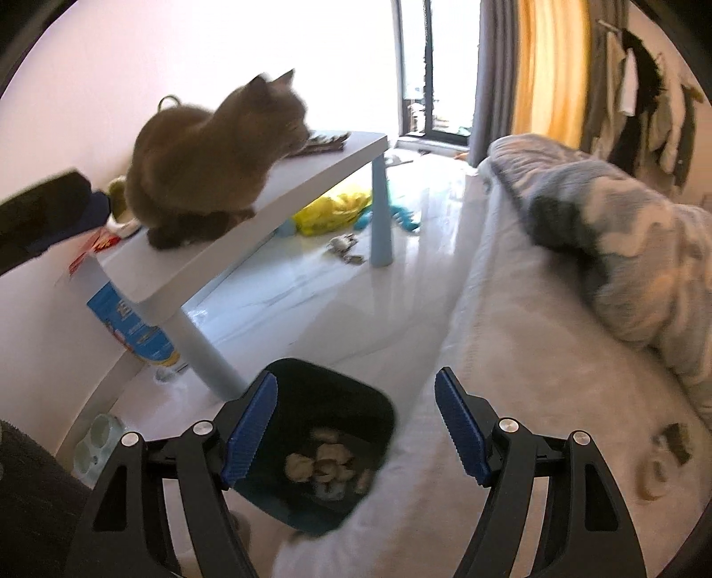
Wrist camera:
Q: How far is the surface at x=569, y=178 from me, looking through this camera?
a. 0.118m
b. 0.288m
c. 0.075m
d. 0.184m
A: d
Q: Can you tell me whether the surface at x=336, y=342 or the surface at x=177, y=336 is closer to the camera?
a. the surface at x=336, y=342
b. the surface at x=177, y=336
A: b
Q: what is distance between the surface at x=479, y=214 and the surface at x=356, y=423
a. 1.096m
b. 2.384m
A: a
